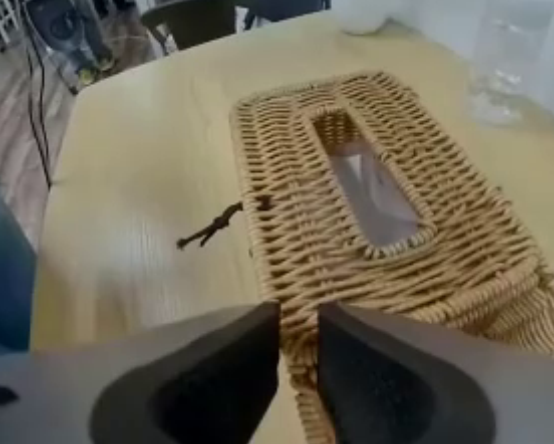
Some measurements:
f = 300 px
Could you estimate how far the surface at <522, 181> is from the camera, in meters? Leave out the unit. 0.244
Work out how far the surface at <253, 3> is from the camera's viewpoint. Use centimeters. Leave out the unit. 89.2
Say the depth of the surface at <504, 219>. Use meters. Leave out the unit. 0.126
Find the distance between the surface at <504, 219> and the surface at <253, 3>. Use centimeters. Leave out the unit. 110.2
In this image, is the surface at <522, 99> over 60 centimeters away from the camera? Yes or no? no
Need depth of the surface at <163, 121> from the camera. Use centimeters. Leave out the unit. 38.3
